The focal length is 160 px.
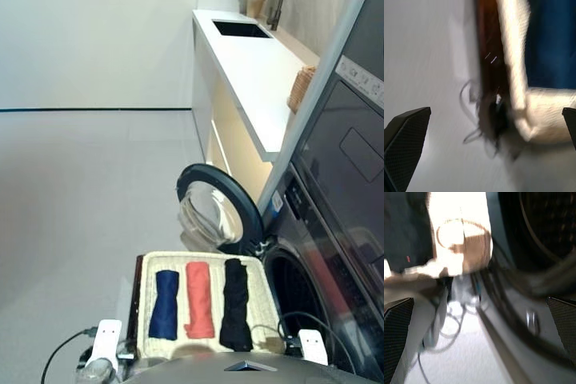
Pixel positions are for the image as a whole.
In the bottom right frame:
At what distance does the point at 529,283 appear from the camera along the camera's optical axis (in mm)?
181

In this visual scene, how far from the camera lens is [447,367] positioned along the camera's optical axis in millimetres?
621

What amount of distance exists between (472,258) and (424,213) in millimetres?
113

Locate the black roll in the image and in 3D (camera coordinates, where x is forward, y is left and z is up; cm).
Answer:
[400, 232], at (23.0, 12.2, 8.5)

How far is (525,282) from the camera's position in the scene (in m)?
0.190

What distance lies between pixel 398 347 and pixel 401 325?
0.040ft

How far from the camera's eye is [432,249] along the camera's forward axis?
0.272m

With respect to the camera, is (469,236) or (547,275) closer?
(547,275)

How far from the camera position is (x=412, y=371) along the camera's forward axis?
0.605 m

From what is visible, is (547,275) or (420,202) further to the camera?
(420,202)

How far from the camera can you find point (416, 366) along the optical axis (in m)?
0.601

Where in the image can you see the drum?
[556, 228]

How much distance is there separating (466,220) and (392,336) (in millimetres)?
247

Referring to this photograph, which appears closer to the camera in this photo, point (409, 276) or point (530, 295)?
point (530, 295)

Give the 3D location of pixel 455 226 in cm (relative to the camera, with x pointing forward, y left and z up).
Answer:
(27.7, 4.4, 11.0)

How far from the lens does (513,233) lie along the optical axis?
28.0cm

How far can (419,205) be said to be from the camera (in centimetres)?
24.9

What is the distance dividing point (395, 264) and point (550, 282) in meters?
0.219

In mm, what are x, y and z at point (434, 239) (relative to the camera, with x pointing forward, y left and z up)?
(276, 81, 88)
